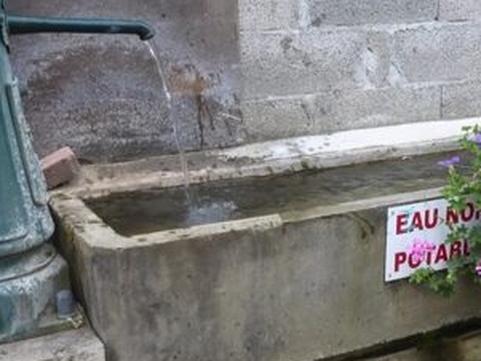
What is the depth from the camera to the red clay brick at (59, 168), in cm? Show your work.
Edge pixels: (42, 174), (78, 161)
True span across the view ≈ 13.1 cm
Span in the image = √((78 − 42)² + (174 − 161)²) = 38 px
Focal length ≈ 850 px
Depth = focal length × true span ÷ span in the image = 850 × 13.1 ÷ 38 = 293.0 cm
